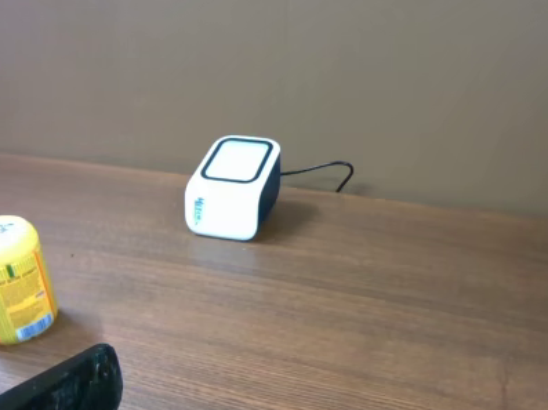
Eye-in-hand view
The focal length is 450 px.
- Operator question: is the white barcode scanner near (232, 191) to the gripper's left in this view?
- yes
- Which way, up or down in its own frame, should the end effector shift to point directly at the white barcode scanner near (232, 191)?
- It's down.
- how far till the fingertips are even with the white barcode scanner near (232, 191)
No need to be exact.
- Estimated 39 centimetres.
